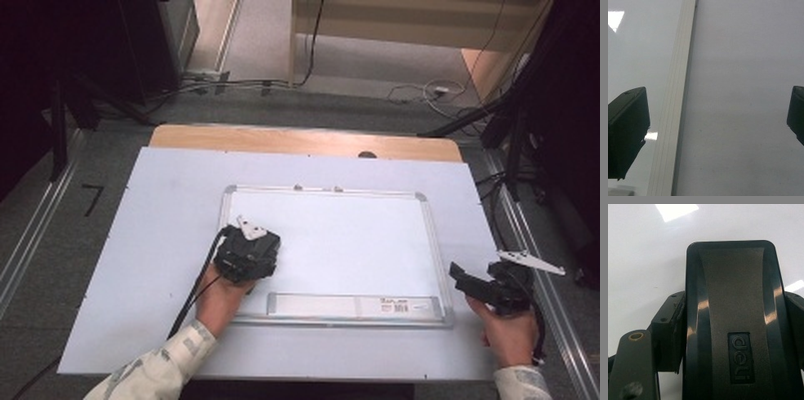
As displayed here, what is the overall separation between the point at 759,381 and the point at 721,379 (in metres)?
0.01

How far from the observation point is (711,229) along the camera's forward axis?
0.15m

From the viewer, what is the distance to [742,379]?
0.230 ft

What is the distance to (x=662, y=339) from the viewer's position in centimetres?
7.1

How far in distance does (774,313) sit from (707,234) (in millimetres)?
92

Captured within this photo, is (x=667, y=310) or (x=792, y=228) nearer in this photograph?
(x=667, y=310)

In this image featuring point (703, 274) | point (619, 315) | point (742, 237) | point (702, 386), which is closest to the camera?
point (702, 386)

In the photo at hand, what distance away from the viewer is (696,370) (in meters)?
0.07

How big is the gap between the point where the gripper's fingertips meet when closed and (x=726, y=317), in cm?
3.0

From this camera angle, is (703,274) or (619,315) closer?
(703,274)

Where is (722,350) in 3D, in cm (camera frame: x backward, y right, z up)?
(-7.5, 0.7, -2.1)

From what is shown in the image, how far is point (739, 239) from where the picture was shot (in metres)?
0.14

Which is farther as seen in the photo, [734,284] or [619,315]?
[619,315]

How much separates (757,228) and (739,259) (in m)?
0.07

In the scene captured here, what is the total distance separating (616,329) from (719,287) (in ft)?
0.24

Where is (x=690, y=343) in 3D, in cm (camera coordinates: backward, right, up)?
(-7.8, -0.6, -1.8)

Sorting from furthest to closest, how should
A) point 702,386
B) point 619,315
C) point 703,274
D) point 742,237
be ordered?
1. point 742,237
2. point 619,315
3. point 703,274
4. point 702,386

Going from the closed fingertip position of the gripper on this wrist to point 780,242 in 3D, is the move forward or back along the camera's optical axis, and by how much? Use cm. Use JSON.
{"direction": "forward", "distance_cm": 2.7}

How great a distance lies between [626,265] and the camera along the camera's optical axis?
0.445ft

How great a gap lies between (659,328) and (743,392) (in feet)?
0.13

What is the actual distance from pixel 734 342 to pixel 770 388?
2.3cm

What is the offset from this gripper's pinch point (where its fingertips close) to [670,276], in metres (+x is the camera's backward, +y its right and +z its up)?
(-0.019, -0.041, 0.021)

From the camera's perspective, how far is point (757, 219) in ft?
0.49

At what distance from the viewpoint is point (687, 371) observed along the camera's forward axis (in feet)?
0.24

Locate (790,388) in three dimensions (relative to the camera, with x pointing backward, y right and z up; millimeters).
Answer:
(-68, 33, -34)

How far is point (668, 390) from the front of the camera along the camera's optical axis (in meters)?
0.10

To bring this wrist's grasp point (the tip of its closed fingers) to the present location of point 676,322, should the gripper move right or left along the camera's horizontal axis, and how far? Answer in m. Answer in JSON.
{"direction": "left", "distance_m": 0.028}
